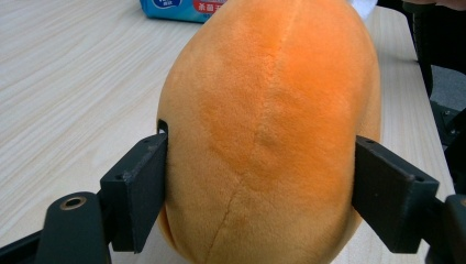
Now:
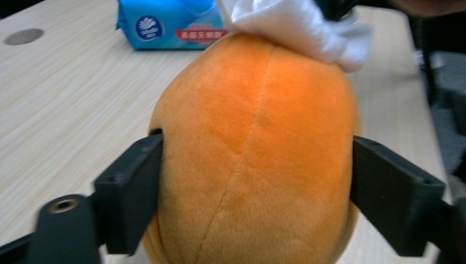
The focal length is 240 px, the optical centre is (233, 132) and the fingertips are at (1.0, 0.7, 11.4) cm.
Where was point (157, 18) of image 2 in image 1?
out of view
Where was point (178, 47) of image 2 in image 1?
[193, 19]
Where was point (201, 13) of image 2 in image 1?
out of view
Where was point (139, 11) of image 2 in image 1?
out of view
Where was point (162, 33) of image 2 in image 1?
[179, 2]
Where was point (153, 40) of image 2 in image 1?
[168, 8]
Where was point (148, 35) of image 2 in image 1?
[164, 3]
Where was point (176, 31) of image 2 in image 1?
[194, 1]
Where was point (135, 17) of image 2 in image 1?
out of view
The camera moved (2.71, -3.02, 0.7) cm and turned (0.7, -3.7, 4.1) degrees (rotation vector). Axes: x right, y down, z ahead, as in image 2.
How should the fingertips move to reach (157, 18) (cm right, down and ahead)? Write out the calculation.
In image 1: out of view, so can't triangulate
Estimated depth ≈ 26.9 cm
Right of the camera = (x - centre x) · depth / focal length = (157 - 233) · 26.9 / 240 = -8.5 cm
Down from the camera = (y - centre y) · depth / focal length = (18 - 132) · 26.9 / 240 = -12.8 cm
From the fingertips = (right, down, depth) - fingertips = (-8.5, -12.8, 26.9) - (1.0, 0.7, 11.4) = (-9.5, -13.5, 15.5) cm
Would closing now pinch that exact spot? no
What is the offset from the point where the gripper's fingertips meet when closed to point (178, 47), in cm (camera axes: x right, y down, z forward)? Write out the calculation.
In image 1: (193, 19)
Lens distortion: small
With the camera's turn undone = (193, 19) rotated by (-0.7, 3.7, -4.1) degrees = (201, 26)
Parallax in x = 201 - 178 = 23 px
Pixels from centre = 201 - 233 = -32 px
Depth = (focal length · move right - pixels from centre · move ahead) / parallax = (240 · 2.71 - (-32) · 0.7) / 23 = (650.4 - (-22.4)) / 23 = 672.8 / 23 = 29.3 cm
Right of the camera = (x - centre x) · depth / focal length = (178 - 233) · 29.3 / 240 = -6.7 cm
Down from the camera = (y - centre y) · depth / focal length = (47 - 132) · 29.3 / 240 = -10.4 cm
From the fingertips = (right, down, depth) - fingertips = (-6.7, -10.4, 29.3) - (1.0, 0.7, 11.4) = (-7.7, -11.1, 17.9) cm
Would closing now pinch that exact spot? no
